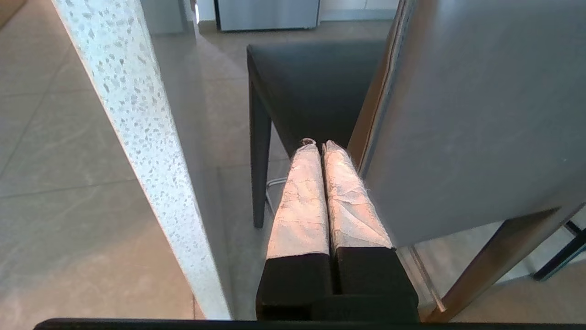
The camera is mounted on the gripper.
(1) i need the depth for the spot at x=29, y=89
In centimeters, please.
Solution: It's about 131.8cm away.
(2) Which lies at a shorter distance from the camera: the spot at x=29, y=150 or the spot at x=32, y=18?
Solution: The closer one is the spot at x=29, y=150.
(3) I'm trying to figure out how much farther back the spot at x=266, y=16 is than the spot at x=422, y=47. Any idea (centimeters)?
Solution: Estimated 164.1cm.
